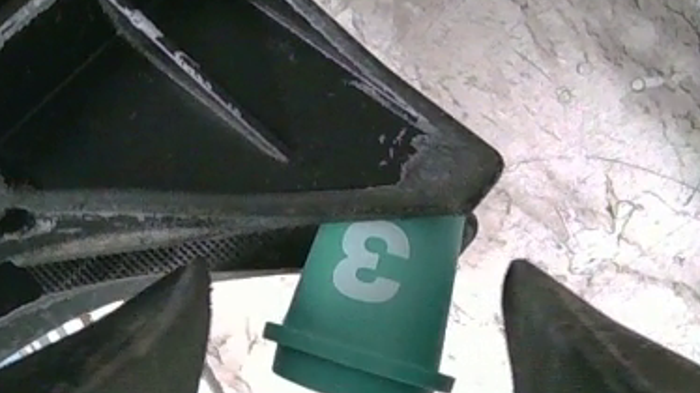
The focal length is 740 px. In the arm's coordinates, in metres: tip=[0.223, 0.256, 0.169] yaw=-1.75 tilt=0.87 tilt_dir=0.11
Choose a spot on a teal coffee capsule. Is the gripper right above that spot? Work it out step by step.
Teal coffee capsule: at (364, 315)
Where the gripper would land: (339, 285)
Offset right in the picture ≈ 0.011 m
Offset up in the picture ≈ -0.001 m
Picture right, in the arm's axes = (cos(yaw), sin(yaw)) = (cos(-1.75), sin(-1.75)) = (-0.178, -0.984)
Picture up, in the arm's axes = (-sin(yaw), cos(yaw)) = (0.984, -0.178)
Move = offset right × picture right + offset up × picture up = 0.011 × (-0.178, -0.984) + (-0.001) × (0.984, -0.178) = (-0.003, -0.011) m
New position = tip + move = (0.223, 0.256) + (-0.003, -0.011) = (0.220, 0.245) m
Distance to move = √((-0.003)² + (-0.011)²) = 0.011 m
Lined up (within 0.02 m)? 0.011 < 0.02, so yes
